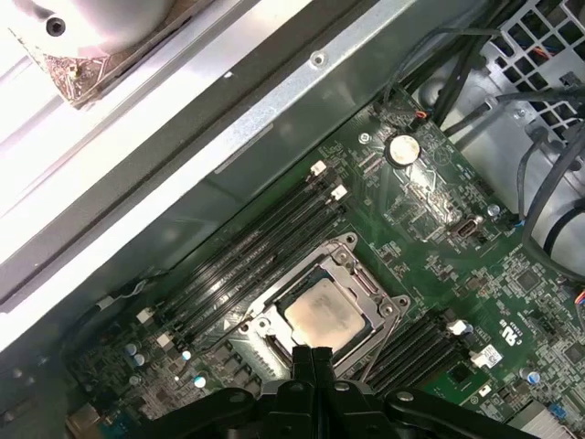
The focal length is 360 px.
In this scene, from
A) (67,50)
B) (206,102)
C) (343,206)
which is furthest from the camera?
(67,50)

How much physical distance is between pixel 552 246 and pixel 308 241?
0.550 feet

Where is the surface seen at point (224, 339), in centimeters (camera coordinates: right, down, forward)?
(-4.5, 8.0, 24.8)

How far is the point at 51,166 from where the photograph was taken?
27.7cm

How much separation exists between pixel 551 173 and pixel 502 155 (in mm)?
75

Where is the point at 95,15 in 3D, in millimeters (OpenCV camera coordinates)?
(-136, -146, 251)

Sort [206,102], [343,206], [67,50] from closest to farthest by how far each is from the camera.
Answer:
[206,102] → [343,206] → [67,50]

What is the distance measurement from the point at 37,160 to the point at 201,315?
17.8 cm

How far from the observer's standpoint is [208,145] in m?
0.101

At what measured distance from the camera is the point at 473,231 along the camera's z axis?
0.232m

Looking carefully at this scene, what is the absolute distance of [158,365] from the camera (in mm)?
248

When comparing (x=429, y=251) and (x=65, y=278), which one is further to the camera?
(x=429, y=251)

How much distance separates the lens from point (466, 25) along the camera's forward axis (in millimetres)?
248

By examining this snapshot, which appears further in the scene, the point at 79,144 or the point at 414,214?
the point at 79,144

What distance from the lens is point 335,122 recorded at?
0.228 meters

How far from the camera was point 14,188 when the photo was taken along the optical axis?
0.277m

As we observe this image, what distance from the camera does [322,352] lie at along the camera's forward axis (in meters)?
0.146

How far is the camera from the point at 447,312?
22.7 centimetres

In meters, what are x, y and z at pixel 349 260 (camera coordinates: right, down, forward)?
(0.040, 0.024, 0.243)

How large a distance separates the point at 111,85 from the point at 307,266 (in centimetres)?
20.4

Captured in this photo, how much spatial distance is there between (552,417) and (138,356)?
0.903 ft

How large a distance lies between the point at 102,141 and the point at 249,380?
20.9cm

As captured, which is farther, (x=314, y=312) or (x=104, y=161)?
(x=104, y=161)
